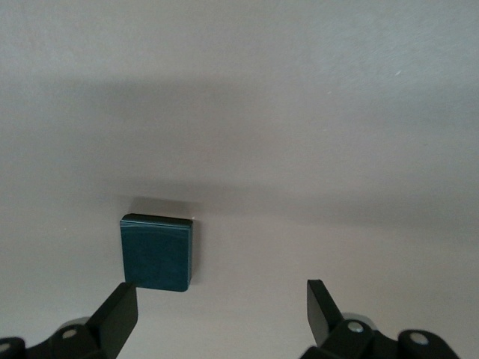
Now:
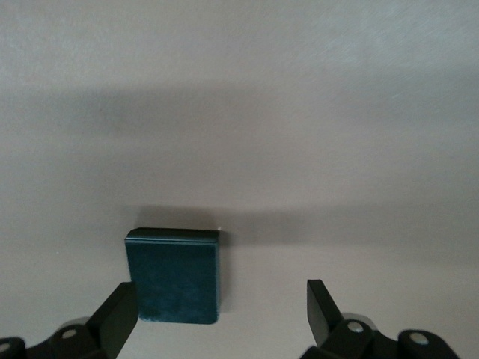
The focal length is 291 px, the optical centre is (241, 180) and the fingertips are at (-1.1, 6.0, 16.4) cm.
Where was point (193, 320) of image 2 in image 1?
[168, 287]
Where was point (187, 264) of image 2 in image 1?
[167, 243]
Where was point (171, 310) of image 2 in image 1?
[152, 279]
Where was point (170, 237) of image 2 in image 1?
[155, 221]
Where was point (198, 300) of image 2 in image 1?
[173, 272]
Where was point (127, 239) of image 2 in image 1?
[122, 221]
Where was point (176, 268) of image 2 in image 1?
[158, 246]
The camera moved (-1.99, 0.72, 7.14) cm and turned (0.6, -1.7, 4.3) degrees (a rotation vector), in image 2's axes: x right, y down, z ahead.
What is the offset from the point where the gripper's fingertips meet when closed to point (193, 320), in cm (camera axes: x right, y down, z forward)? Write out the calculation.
Same point in image 1: (168, 287)
Lens distortion: small
Without the rotation = (168, 287) rotated by (-0.6, 1.7, -4.3) degrees = (185, 295)
Shift in y = 295 - 320 = -25 px
Pixels from centre = 295 - 180 = 115 px
Depth = (focal length × move down - pixels from centre × move ahead) / shift = (291 × 0.72 - 115 × 7.14) / (-25) = (209.52 - 821.1) / (-25) = -611.58 / (-25) = 24.5 cm
Right of the camera ≈ -4.1 cm
Down from the camera ≈ 11.9 cm
From the fingertips = (right, down, depth) - fingertips = (-4.1, 11.9, 24.5) - (-1.1, 6.0, 16.4) = (-3.0, 5.9, 8.1) cm
Between the fingers? no
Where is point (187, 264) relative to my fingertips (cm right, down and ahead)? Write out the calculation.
Same point in image 1: (167, 243)
Lens distortion: small
Without the rotation = (167, 243) rotated by (-0.6, 1.7, -4.3) degrees = (181, 251)
Shift in y = 251 - 264 = -13 px
Pixels from centre = 251 - 180 = 71 px
Depth = (focal length × move down - pixels from centre × move ahead) / shift = (291 × 0.72 - 71 × 7.14) / (-13) = (209.52 - 506.94) / (-13) = -297.42 / (-13) = 22.9 cm
Right of the camera = (x - centre x) × depth / focal length = (187 - 241) × 22.9 / 291 = -4.2 cm
Down from the camera = (y - centre y) × depth / focal length = (264 - 180) × 22.9 / 291 = 6.6 cm
From the fingertips = (right, down, depth) - fingertips = (-4.2, 6.6, 22.9) - (-1.1, 6.0, 16.4) = (-3.1, 0.6, 6.5) cm
Between the fingers? no
